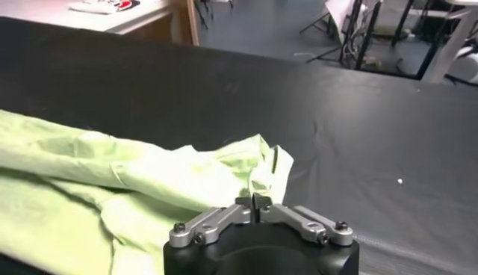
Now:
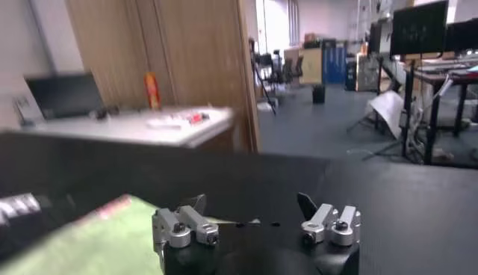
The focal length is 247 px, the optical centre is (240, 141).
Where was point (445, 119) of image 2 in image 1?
[387, 28]
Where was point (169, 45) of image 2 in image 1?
out of view
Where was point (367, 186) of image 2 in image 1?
[250, 73]
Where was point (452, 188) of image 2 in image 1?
[306, 77]
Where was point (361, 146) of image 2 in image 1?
[307, 50]
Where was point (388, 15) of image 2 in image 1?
out of view
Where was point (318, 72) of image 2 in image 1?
out of view
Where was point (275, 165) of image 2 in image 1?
[186, 54]
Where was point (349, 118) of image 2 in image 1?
[305, 19]
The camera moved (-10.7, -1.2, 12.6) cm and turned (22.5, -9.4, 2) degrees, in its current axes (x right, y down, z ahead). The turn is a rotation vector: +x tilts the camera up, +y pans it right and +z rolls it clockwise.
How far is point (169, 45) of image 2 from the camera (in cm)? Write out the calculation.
Match in image 1: out of view, so can't triangulate
Estimated depth ≈ 150.4 cm
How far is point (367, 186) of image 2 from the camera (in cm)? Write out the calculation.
Match in image 1: (250, 73)
Lens distortion: small
Corrected for the turn = (250, 73) rotated by (-22.5, 9.4, -2) degrees = (290, 171)
Disparity in x = 290 − 367 = -77 px
Pixels from centre = 290 − 240 = 50 px
Depth = (focal length × move right − pixels from centre × move ahead) ÷ disparity = (247 × (-10.7) − 50 × 12.6) ÷ (-77) = (-2642.9 − 630) ÷ (-77) = -3272.9 ÷ (-77) = 42.5 cm
